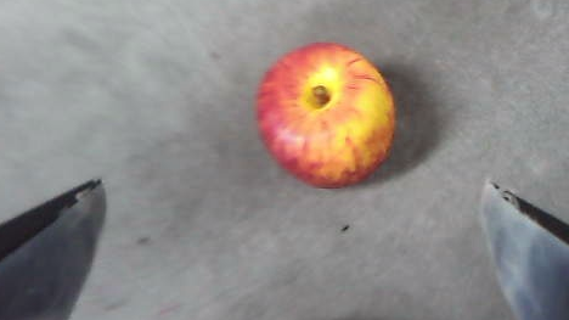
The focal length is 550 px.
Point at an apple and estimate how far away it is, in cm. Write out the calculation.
Location: (327, 113)
Opposite edges: (280, 58), (373, 170)
Span in pixels = sqrt((373 - 280)**2 + (170 - 58)**2) = 146 px
Actual span ~ 7.3 cm
Distance from the camera = focal length * actual span / span in pixels = 550 * 7.3 / 146 = 27.5 cm
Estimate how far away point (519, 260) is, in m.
0.105
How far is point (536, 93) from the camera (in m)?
0.297
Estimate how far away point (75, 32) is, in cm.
40.2
